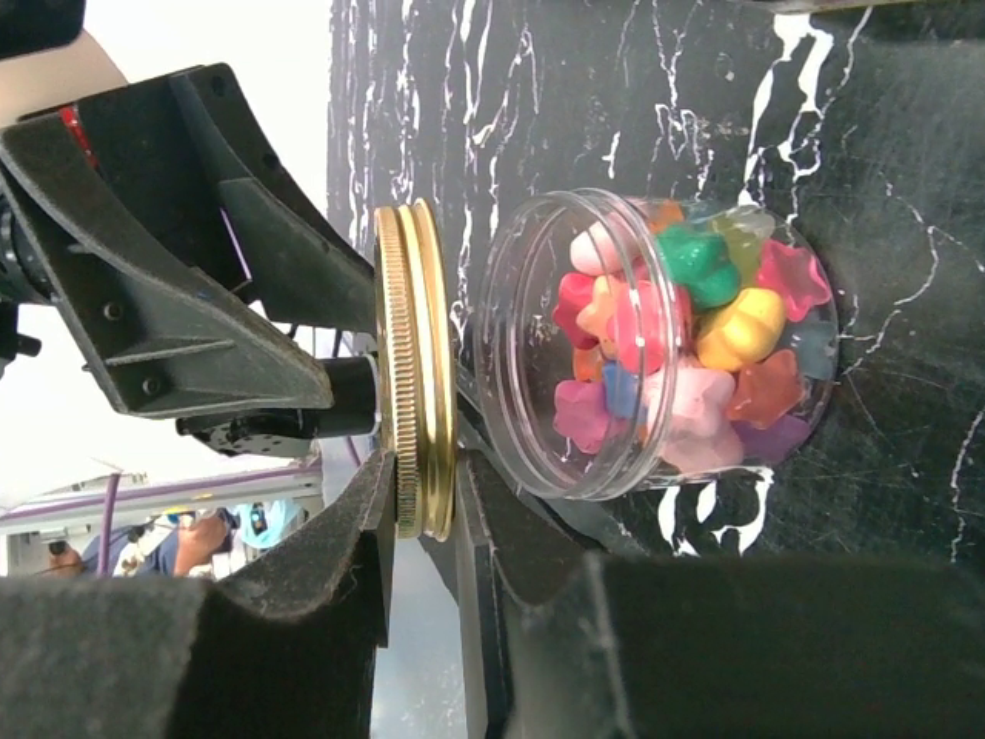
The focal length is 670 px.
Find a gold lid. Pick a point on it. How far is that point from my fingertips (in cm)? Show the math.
Where the fingertips would meet: pixel (428, 462), depth ≈ 14.9 cm
Gold lid: pixel (414, 361), depth ≈ 13.1 cm
Ahead = object depth - fingertip depth = 13.1 - 14.9 = -1.8 cm
Right of the fingertips ≈ -0.2 cm
Down from the fingertips ≈ -2.2 cm
Total distance = √(ahead² + right² + down²) = √((-1.8)² + (-0.2)² + (-2.2)²) = 2.8 cm
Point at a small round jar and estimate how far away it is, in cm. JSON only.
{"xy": [654, 347], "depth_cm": 14.9}
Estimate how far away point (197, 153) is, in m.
0.248
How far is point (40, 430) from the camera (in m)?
0.469
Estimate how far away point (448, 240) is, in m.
0.398
